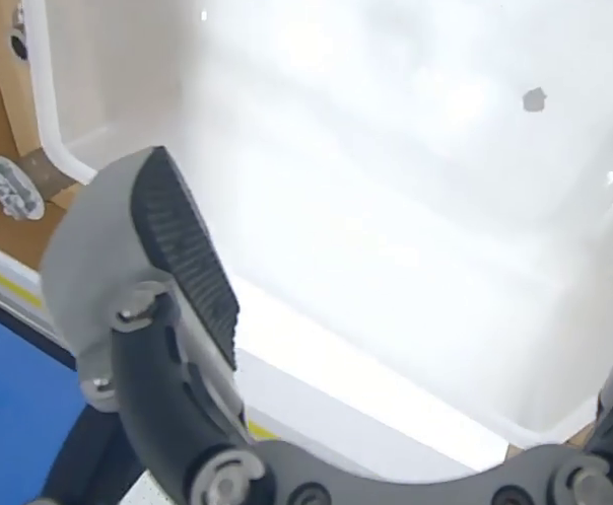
**What's the depth to the surface at [363, 245]? No need to be exact. Spell it out.**
Thirteen inches.

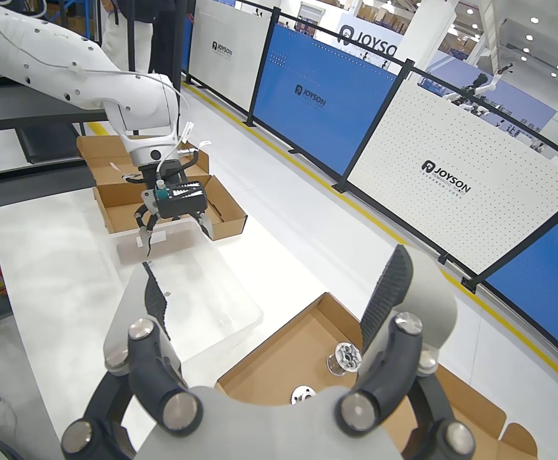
**What's the depth to the surface at [335, 262]? No need to be exact. Spell it out.**
Sixty-two inches.

